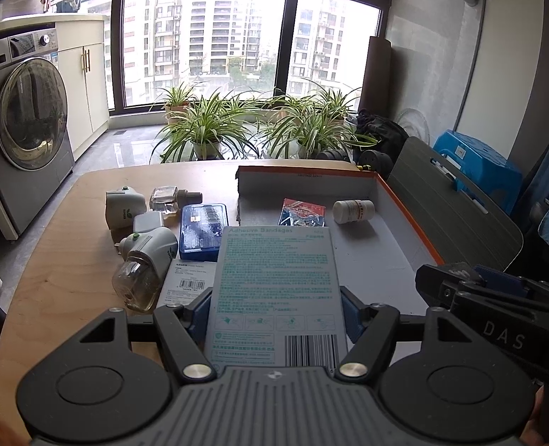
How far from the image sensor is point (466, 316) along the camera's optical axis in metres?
0.090

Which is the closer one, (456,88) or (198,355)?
(198,355)

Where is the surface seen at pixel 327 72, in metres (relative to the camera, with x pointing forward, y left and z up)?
(1.675, -0.391, 1.121)

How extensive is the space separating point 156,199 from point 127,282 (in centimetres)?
16.0

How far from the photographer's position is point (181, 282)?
0.774ft

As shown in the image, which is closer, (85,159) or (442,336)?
(442,336)

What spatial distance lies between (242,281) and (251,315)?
0.064 ft

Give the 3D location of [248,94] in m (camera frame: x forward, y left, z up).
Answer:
(1.764, 0.189, 0.951)

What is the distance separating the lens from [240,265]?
137 millimetres

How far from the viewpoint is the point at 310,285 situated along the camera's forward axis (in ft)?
0.423

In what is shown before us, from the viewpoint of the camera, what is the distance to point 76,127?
1143mm

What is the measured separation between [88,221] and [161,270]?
0.649 feet

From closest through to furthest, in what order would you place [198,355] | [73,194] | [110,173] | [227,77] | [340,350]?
[198,355]
[340,350]
[73,194]
[110,173]
[227,77]

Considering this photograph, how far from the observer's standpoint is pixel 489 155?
1.960ft

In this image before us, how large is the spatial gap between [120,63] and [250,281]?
2.104m

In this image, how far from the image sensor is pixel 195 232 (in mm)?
283

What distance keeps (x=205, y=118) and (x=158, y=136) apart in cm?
60.4

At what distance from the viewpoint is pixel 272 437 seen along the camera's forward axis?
0.122 ft

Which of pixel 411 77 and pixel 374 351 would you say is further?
pixel 411 77

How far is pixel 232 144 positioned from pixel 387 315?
125.4 centimetres

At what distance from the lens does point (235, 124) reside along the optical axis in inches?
48.40

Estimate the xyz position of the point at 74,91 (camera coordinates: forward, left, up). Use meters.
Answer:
(1.029, 1.155, 0.772)

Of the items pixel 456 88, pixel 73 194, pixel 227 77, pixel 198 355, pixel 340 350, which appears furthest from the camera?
pixel 227 77
